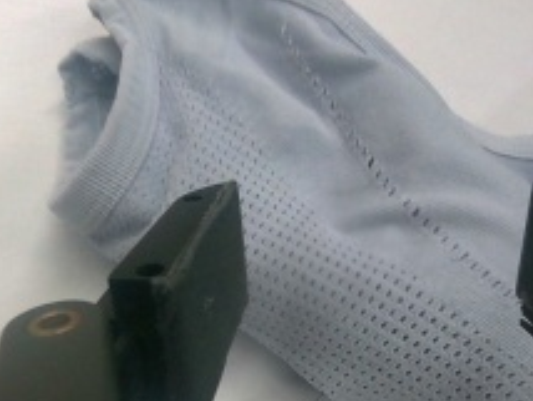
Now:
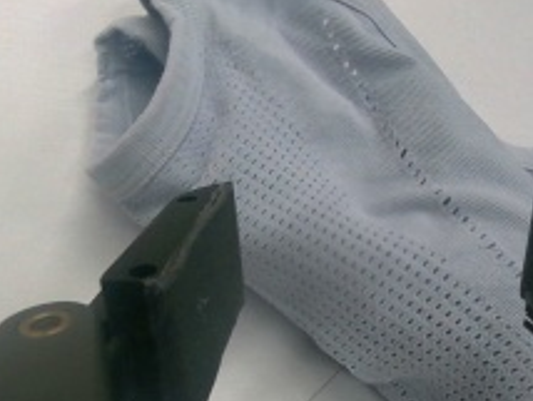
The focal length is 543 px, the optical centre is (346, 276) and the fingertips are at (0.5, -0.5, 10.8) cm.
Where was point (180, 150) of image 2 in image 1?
[138, 180]
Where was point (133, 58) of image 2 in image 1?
[103, 79]
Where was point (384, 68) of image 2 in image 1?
[346, 72]
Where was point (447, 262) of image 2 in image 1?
[419, 279]
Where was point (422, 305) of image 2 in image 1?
[396, 325]
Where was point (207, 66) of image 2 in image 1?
[163, 87]
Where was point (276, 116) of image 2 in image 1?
[236, 135]
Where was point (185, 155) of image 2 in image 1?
[143, 184]
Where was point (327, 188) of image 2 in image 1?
[293, 207]
